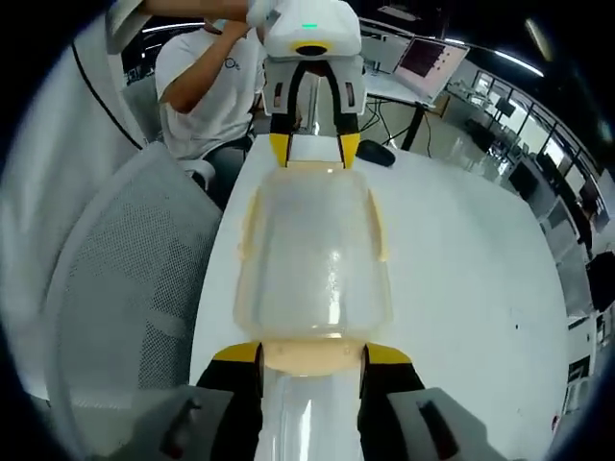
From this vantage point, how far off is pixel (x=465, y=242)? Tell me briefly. The camera is separated from pixel (x=465, y=242) by 32.6 cm.
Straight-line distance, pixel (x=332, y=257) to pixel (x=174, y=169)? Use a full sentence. The vector from pixel (x=332, y=257) to pixel (x=174, y=169) has a length of 25.7 cm.
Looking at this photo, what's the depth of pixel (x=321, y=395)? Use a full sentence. The estimated depth of pixel (x=321, y=395) from the camera is 18.9 cm.
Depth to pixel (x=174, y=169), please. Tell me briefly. The range from the camera to pixel (x=174, y=169) is 23.3 cm.
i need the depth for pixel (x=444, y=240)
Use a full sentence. From where the picture was taken, pixel (x=444, y=240) is about 32.2 cm away.
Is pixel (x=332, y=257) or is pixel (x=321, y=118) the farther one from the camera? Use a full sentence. Checking pixel (x=332, y=257) against pixel (x=321, y=118), the farther from the camera turns out to be pixel (x=321, y=118).
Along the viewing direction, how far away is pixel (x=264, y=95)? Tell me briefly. The depth at pixel (x=264, y=95) is 16.4 cm.
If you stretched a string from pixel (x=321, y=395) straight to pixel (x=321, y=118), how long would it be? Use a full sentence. Measured in 3D, the distance from pixel (x=321, y=395) to pixel (x=321, y=118) is 247.9 cm.
